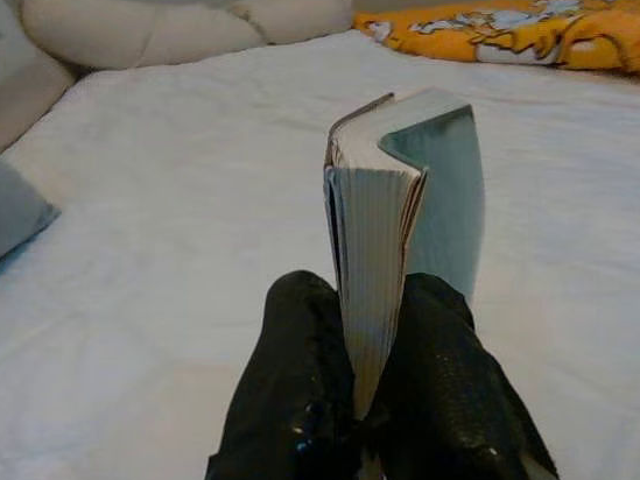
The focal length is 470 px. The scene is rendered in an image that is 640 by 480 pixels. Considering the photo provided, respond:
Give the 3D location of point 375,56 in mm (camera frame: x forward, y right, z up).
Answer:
(979, 114, 378)

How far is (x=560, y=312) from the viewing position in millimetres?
353

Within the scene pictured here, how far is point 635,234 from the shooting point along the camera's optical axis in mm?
418

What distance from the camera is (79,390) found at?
332mm

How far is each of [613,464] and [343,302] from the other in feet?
0.973

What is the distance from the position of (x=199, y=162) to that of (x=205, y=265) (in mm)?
241

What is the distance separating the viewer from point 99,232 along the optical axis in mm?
509

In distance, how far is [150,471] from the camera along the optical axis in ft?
0.921

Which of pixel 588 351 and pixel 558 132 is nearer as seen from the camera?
pixel 588 351

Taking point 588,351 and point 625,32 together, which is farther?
point 625,32

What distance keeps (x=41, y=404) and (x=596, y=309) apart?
0.407 m

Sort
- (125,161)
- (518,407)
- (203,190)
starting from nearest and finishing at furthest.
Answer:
(518,407), (203,190), (125,161)

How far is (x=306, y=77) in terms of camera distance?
2.978 feet

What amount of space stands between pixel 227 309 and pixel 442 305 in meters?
0.335

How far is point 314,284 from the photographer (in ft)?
0.251

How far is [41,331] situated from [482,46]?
2.734 feet

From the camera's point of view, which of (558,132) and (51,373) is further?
(558,132)

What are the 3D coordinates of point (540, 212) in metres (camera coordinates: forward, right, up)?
(0.459, 0.213, 0.026)

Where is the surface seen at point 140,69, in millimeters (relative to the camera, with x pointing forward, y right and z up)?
(1104, -419, 397)

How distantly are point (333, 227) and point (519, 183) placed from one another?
494 mm

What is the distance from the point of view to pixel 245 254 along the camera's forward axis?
0.450 meters

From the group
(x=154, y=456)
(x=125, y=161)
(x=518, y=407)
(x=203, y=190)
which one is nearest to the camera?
(x=518, y=407)

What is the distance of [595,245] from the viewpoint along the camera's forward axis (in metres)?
0.412
